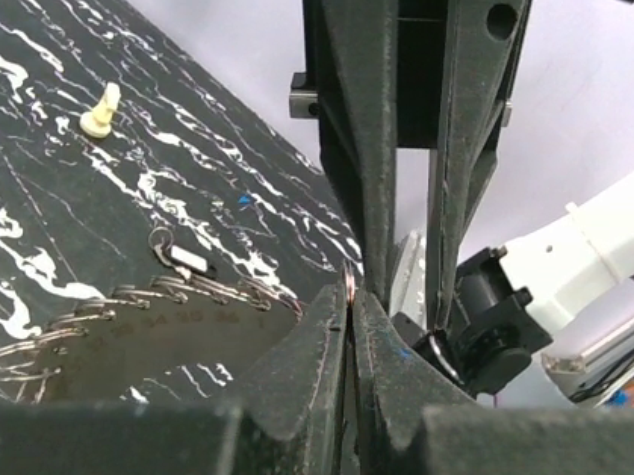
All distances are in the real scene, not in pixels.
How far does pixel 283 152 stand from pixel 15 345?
0.424 meters

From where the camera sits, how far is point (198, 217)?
0.509 metres

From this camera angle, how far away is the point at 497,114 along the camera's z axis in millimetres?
163

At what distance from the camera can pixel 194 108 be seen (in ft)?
2.077

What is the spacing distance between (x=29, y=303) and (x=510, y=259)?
1.073ft

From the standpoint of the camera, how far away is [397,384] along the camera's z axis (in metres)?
0.086

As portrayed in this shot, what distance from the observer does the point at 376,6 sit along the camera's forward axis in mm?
148

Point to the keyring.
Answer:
(189, 260)

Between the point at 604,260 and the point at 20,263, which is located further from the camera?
the point at 604,260

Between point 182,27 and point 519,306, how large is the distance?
52.9 centimetres

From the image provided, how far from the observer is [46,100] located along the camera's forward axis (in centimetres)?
48.4

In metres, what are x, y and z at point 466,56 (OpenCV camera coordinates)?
(0.039, -0.047, 0.151)

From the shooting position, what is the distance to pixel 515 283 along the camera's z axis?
436 millimetres

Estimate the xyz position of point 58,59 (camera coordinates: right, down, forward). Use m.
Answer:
(-0.227, -0.156, 0.532)

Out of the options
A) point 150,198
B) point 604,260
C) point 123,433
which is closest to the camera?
point 123,433

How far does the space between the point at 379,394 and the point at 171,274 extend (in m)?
0.379

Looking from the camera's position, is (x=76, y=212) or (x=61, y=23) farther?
(x=61, y=23)

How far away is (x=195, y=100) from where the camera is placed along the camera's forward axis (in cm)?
64.6
